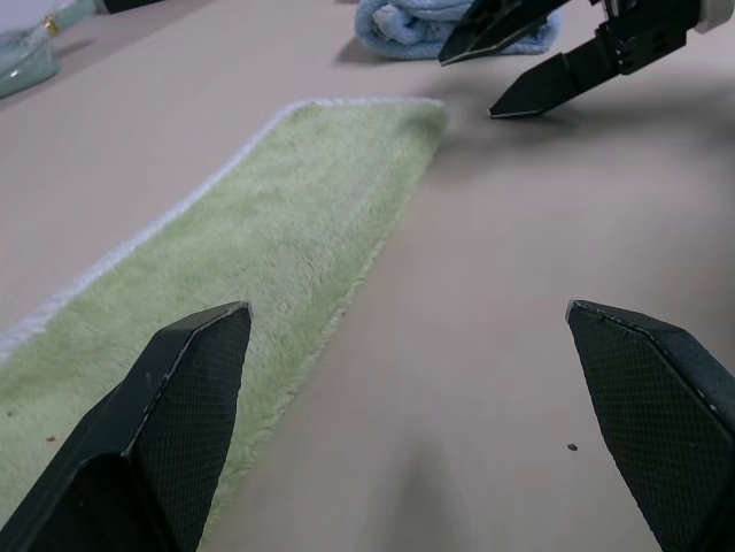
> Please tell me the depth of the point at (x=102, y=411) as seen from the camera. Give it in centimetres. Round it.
6 cm.
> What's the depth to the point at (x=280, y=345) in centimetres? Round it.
17 cm.
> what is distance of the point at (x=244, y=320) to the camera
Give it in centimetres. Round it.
10 cm.
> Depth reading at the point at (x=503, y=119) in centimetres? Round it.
27 cm.
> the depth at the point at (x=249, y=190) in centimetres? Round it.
25 cm.
